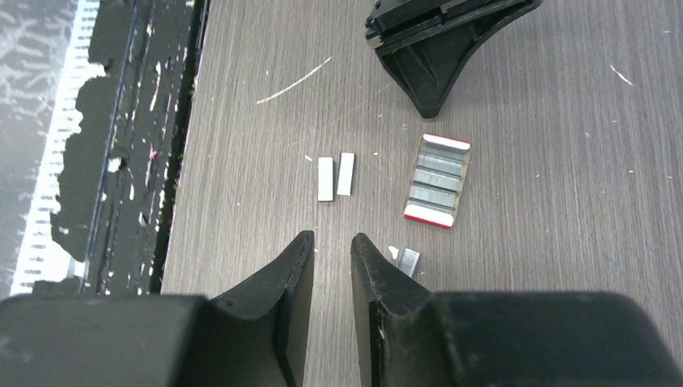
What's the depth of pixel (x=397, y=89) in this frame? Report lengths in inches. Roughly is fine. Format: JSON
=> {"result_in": 12}
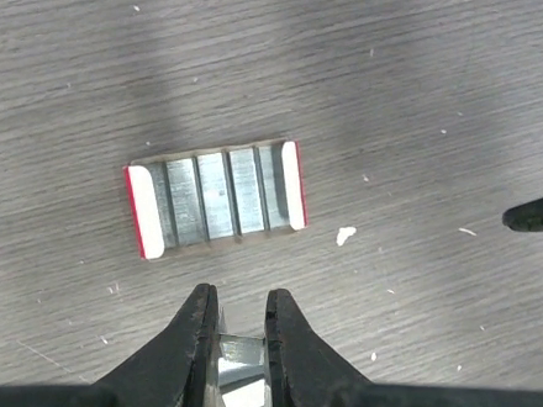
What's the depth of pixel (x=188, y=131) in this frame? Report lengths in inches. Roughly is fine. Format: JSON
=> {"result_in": 9}
